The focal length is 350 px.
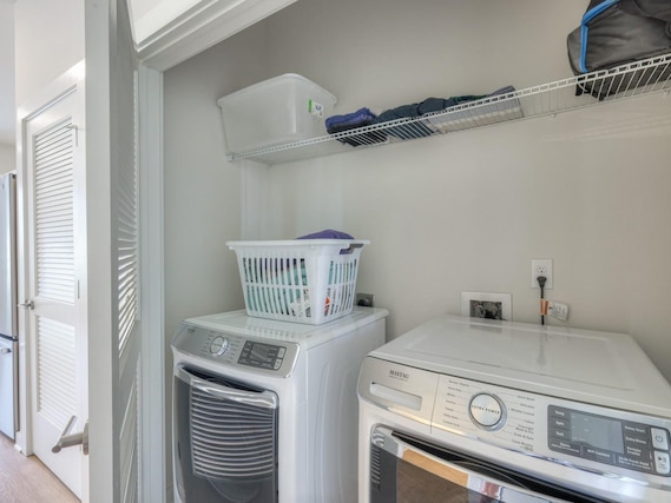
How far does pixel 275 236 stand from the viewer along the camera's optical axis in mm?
2075

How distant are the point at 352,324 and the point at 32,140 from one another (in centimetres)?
214

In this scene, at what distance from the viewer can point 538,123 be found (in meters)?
1.29

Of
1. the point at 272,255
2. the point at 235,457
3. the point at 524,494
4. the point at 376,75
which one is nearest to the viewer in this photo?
the point at 524,494

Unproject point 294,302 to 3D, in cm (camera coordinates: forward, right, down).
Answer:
(135, -16, 20)

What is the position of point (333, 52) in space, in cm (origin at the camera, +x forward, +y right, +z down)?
(187, -1, -107)

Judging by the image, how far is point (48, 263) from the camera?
6.43 ft

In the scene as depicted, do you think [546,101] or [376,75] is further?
[376,75]

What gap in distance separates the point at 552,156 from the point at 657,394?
0.91m

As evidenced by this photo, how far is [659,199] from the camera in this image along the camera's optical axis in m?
1.09

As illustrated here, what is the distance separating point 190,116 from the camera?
1.71 m

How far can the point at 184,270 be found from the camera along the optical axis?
5.48 ft

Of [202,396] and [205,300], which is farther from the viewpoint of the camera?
[205,300]

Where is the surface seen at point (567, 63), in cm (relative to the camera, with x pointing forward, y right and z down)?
(125, 86, -70)

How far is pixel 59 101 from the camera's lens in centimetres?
181

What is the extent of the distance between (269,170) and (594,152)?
1.60m

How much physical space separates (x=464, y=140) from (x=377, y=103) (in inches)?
19.6

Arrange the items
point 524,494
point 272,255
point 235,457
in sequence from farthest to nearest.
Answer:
point 272,255
point 235,457
point 524,494

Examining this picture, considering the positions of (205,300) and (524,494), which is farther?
(205,300)

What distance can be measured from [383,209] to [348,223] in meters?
0.21

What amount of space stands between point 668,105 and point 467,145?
2.08 feet

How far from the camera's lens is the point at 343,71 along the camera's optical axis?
6.01 ft

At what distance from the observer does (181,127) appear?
167 cm
